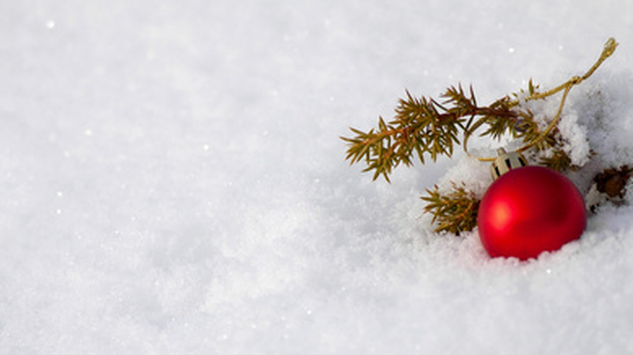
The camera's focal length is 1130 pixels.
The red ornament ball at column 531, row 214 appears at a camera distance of 0.625m.
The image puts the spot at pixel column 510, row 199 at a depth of 0.630m.
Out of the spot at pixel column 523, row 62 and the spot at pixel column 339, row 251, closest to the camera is the spot at pixel column 339, row 251.
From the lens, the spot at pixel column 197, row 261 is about 0.721m away.
